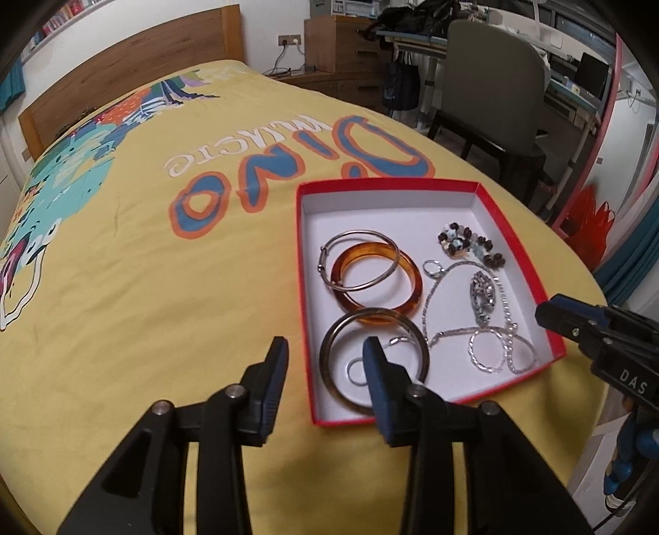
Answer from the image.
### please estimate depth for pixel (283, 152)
Estimated at 31.7 cm.

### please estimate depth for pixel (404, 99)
Estimated at 126.3 cm.

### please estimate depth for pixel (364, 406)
Estimated at 15.4 cm.

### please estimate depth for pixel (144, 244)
Estimated at 22.7 cm.

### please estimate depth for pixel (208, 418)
Estimated at 6.2 cm.

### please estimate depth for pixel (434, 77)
Estimated at 119.3 cm.

